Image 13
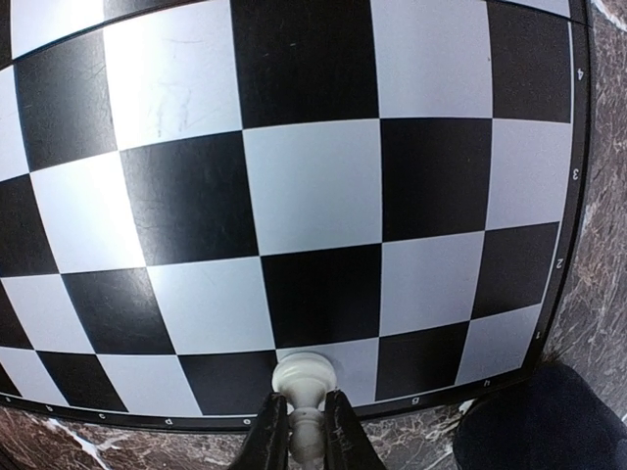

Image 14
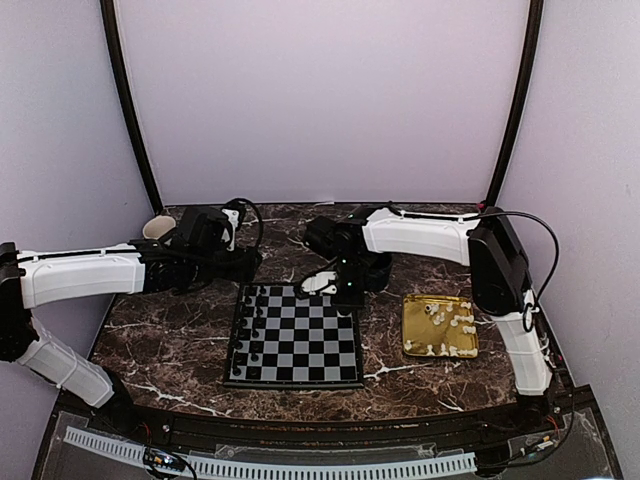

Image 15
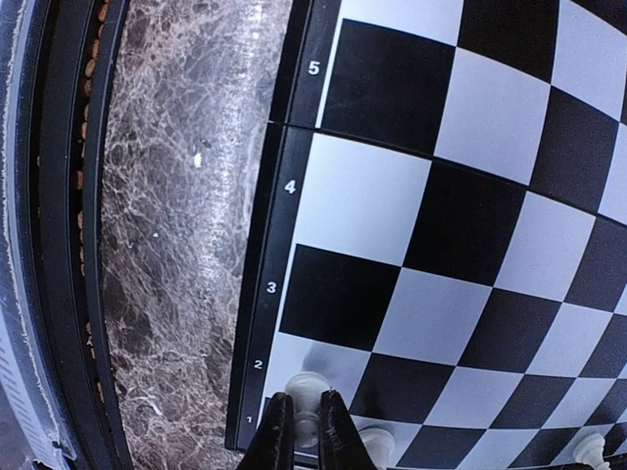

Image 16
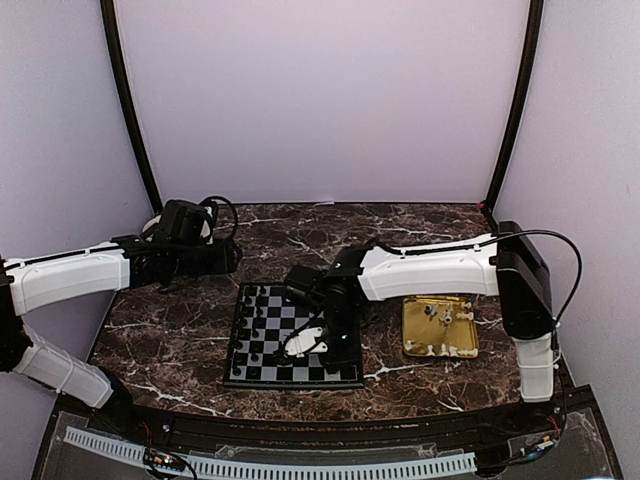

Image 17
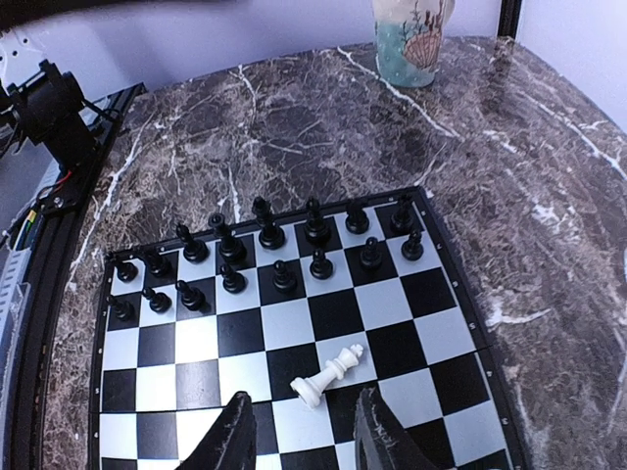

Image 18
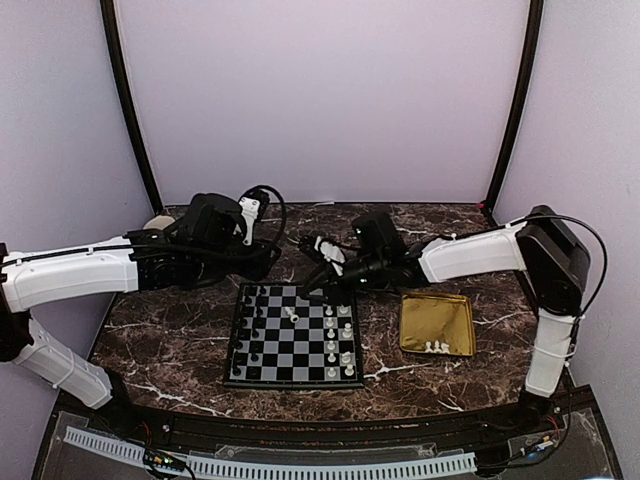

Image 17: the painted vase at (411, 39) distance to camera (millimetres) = 328
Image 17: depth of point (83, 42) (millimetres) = 439
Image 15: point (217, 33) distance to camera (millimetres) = 95
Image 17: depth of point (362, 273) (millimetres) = 224
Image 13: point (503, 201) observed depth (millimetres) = 83
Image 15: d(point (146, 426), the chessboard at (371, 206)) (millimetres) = 175
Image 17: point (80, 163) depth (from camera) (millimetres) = 371
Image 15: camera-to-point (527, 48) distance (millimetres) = 71
